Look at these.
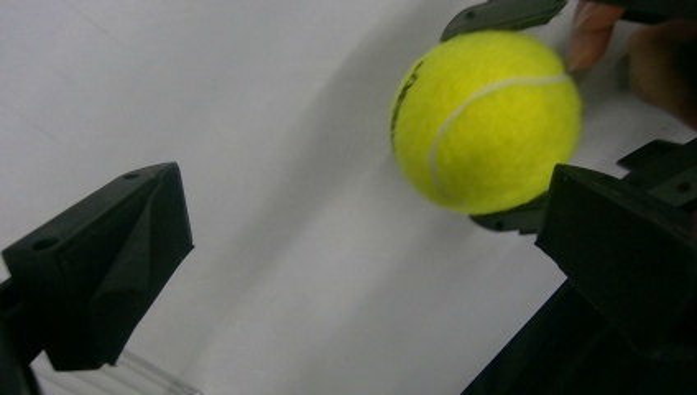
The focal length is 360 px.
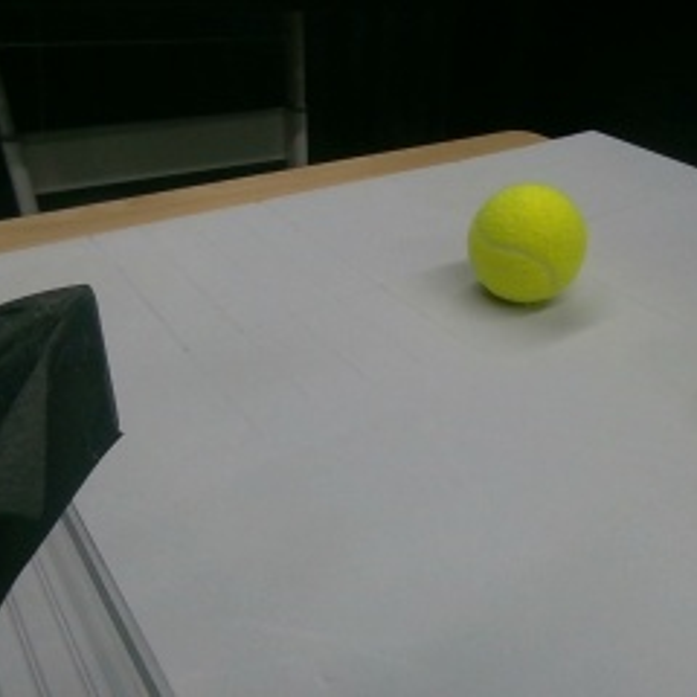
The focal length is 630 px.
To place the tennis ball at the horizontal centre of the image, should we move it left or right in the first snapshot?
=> left
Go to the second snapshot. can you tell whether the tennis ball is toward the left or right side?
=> right
